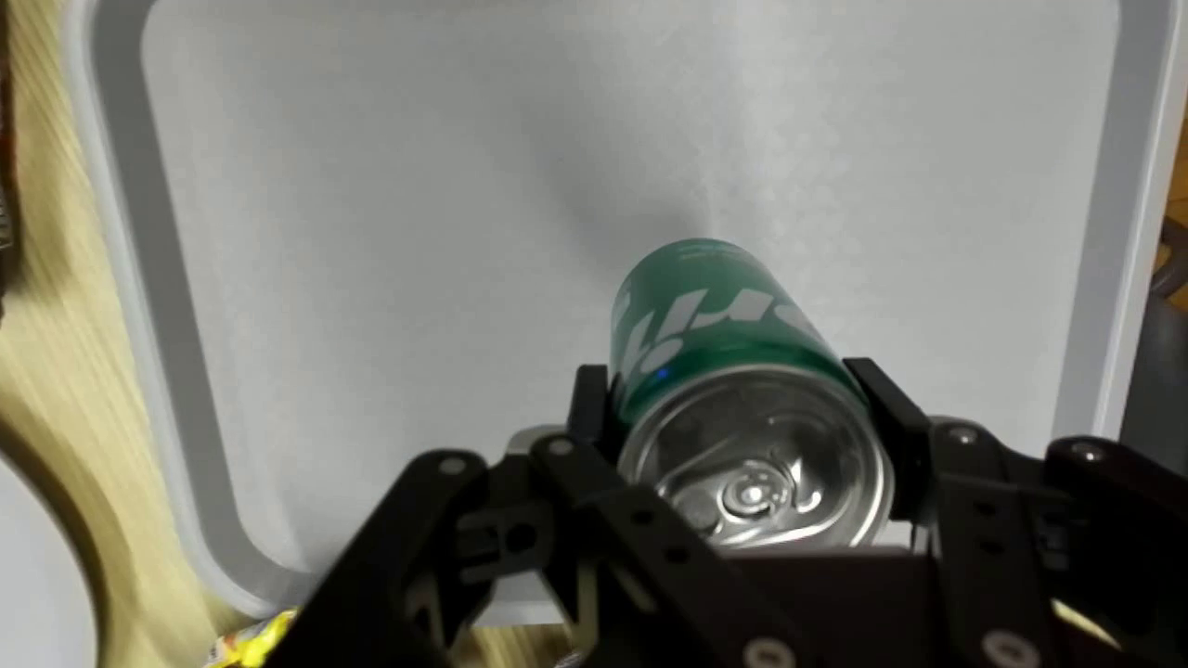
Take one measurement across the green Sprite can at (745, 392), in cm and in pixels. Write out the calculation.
Physical size ≈ 5.1 cm
Endpoints: (612, 397), (858, 389)
Apparent size = sqrt((858 - 612)^2 + (397 - 389)^2) = 246 px
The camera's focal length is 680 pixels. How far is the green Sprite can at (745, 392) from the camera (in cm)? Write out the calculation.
Depth = focal length * physical size / apparent size = 680 * 5.1 / 246 = 14.1 cm
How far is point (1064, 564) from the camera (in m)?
0.12
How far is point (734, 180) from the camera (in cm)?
27.4
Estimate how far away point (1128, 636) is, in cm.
11.1
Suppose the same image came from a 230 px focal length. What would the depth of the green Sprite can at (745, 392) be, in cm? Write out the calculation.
Depth = focal length * physical size / apparent size = 230 * 5.1 / 246 = 4.8 cm
